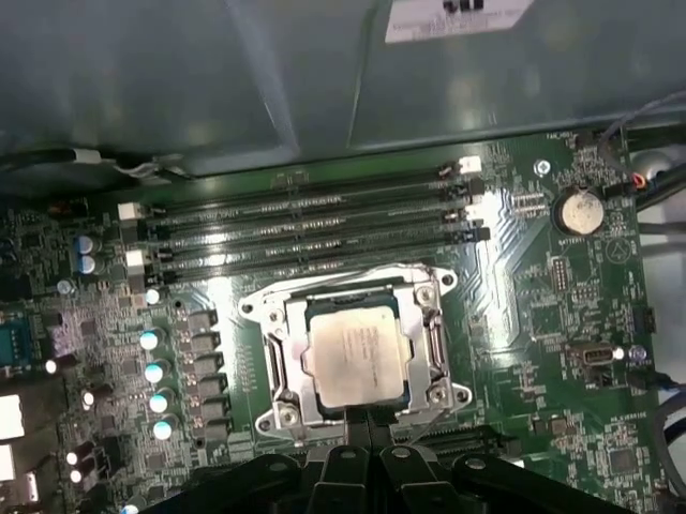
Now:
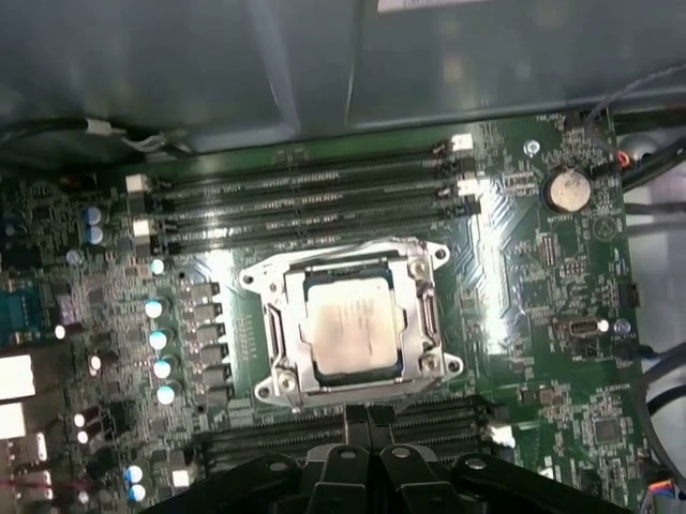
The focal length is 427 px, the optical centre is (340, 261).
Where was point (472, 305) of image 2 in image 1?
[480, 333]
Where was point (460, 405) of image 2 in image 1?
[469, 437]
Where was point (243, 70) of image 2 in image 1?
[239, 100]
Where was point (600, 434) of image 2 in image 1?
[615, 464]
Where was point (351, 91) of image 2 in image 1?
[353, 117]
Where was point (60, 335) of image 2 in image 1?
[51, 370]
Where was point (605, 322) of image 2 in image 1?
[620, 351]
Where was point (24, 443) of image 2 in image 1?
[13, 485]
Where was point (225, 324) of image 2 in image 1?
[224, 355]
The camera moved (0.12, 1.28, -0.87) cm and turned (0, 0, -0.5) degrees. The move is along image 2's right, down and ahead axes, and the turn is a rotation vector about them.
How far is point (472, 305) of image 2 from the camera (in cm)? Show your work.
Same point in image 1: (480, 333)
Lens distortion: small
With the camera's turn undone = (480, 333) rotated by (0, 0, 0.5) degrees = (479, 334)
Disparity in y = 334 - 305 = 29 px
Pixels from centre = 334 - 261 = 73 px
Depth = (focal length · move down - pixels from centre · move ahead) / disparity = (427 · 1.28 - 73 · (-0.87)) / 29 = (546.56 - (-63.51)) / 29 = 610.07 / 29 = 21.0 cm
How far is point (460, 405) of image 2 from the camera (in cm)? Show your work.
Same point in image 1: (469, 437)
Lens distortion: small
With the camera's turn undone = (469, 437) rotated by (0, 0, 0.5) degrees = (467, 438)
Disparity in y = 438 - 405 = 33 px
Pixels from centre = 438 - 261 = 177 px
Depth = (focal length · move down - pixels from centre · move ahead) / disparity = (427 · 1.28 - 177 · (-0.87)) / 33 = (546.56 - (-153.99)) / 33 = 700.55 / 33 = 21.2 cm
